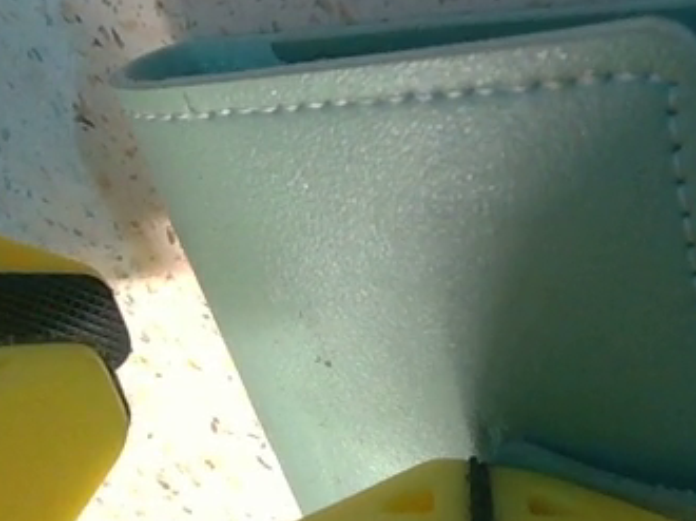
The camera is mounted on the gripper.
Question: Using depth, how far is the surface at column 441, row 344 from the surface at column 218, row 494 in cm? No need to be exact.
Answer: 10

Question: For this image, determine the depth of the surface at column 441, row 344. (Unit: cm) No need to be exact.
Answer: 9

Question: How far back from the lens is the surface at column 562, row 17 in cm? No need to be exact.
Answer: 8

Question: Compute the depth of the surface at column 218, row 494 in camera coordinates. (Unit: cm) No need to be exact.
Answer: 18

Question: What distance is the surface at column 608, row 211 from the camera at in cm? No need to be exact.
Answer: 7

Question: i need the depth for the surface at column 357, row 241
(Unit: cm) No need to be exact.
Answer: 9

Question: What depth would a depth sensor at the camera report for the surface at column 509, row 486 in cm? No need to be exact.
Answer: 8

